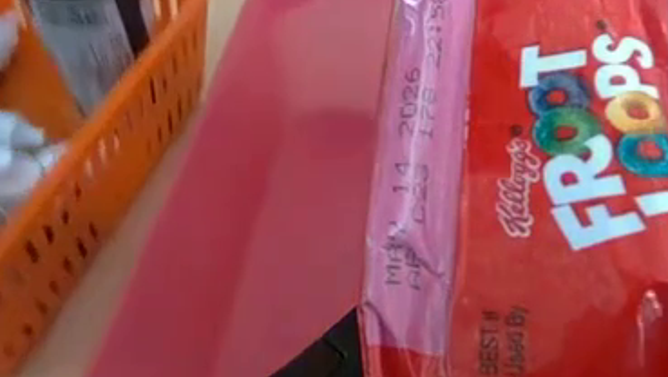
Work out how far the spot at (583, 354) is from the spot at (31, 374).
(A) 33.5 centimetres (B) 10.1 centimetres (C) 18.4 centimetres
C
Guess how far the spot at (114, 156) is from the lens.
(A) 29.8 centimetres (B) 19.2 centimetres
B
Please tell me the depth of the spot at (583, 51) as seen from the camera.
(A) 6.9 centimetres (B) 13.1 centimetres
A
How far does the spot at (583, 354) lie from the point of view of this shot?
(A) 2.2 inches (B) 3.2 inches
A
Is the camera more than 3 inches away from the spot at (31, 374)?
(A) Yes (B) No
A
